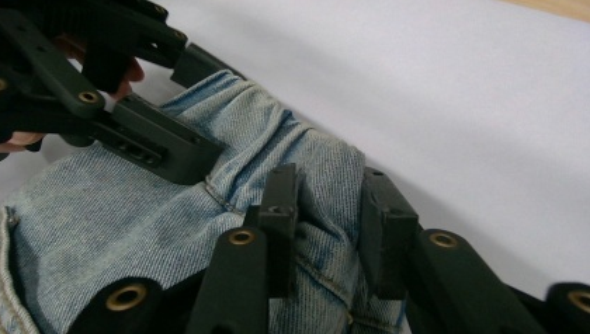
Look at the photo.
the spot at pixel (x=146, y=157) depth = 9.6 centimetres
the spot at pixel (x=587, y=183) depth = 13.1 centimetres
the spot at pixel (x=291, y=313) depth = 8.0 centimetres
the spot at pixel (x=288, y=156) depth = 10.7 centimetres
